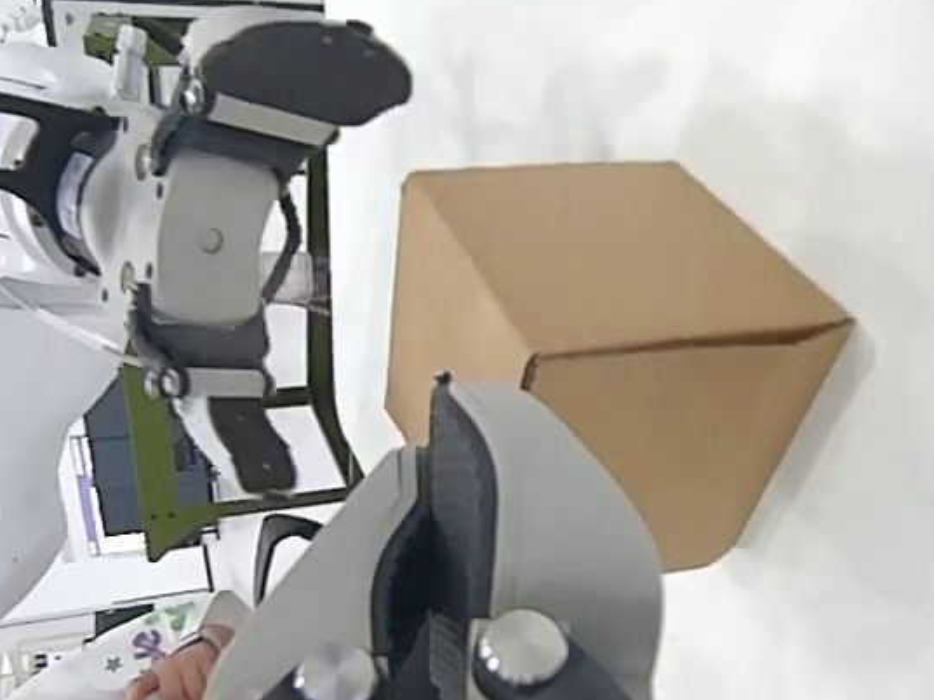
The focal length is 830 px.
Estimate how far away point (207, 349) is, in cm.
27.4
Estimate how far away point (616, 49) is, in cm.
25.2
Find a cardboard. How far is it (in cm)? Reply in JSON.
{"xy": [682, 347], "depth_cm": 17.2}
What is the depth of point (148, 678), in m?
0.919
